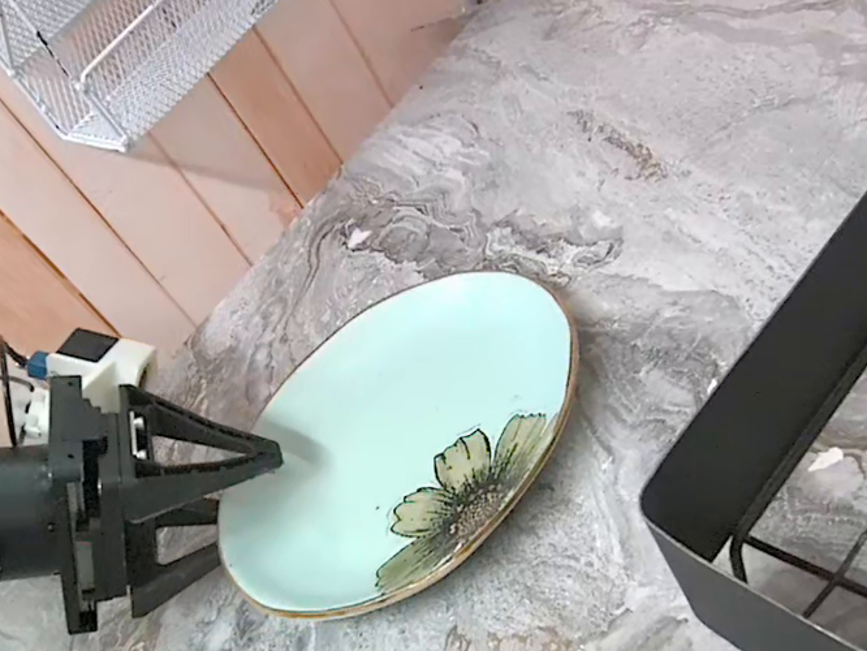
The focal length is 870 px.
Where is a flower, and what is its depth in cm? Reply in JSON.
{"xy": [447, 514], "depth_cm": 38.5}
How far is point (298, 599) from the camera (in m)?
0.389
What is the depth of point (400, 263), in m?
0.564
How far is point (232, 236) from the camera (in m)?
0.744
